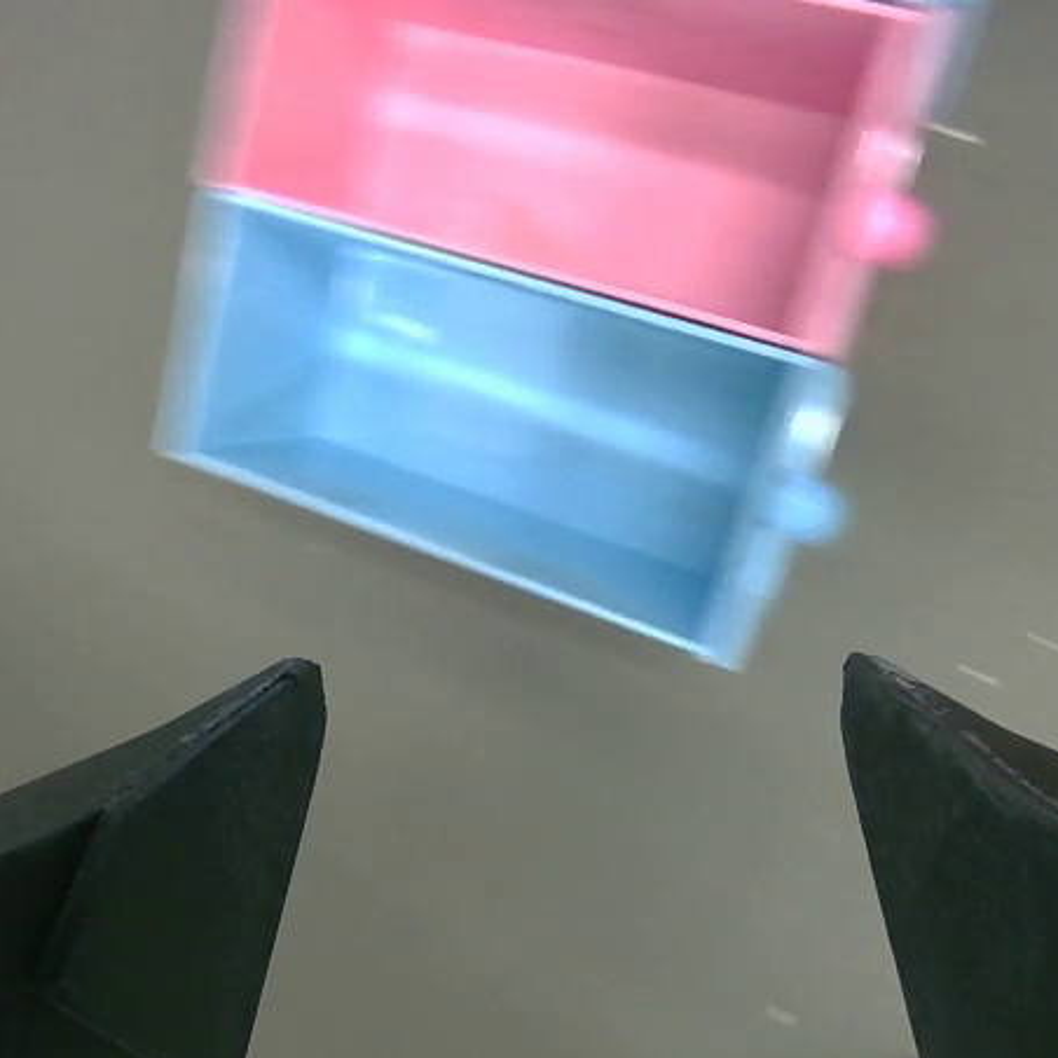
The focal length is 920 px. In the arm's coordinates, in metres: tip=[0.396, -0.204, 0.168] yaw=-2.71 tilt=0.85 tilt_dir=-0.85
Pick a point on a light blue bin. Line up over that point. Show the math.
Light blue bin: at (614, 457)
Going straight down, the gripper lands at: (696, 611)
Offset right in the picture: about -0.036 m
Offset up in the picture: about 0.044 m
Picture right, in the arm's axes = (cos(yaw), sin(yaw)) = (cos(-2.71), sin(-2.71)) = (-0.908, -0.418)
Picture up, in the arm's axes = (-sin(yaw), cos(yaw)) = (0.418, -0.908)
Move = offset right * picture right + offset up * picture up = -0.036 * (-0.908, -0.418) + 0.044 * (0.418, -0.908) = (0.051, -0.025) m
Goal = tip + move = (0.396, -0.204) + (0.051, -0.025) = (0.447, -0.229) m
Length of the move = sqrt(0.051^2 + (-0.025)^2) = 0.057 m
Already lined up (within 0.02 m)? 0.057 >= 0.02, so no
